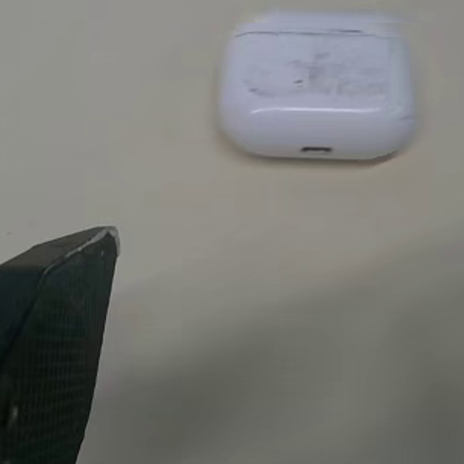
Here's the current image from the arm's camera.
Q1. Find the true width of the earbud case.
A1. 4.8cm

Q2. Give me the depth of the earbud case.
A2. 14.1cm

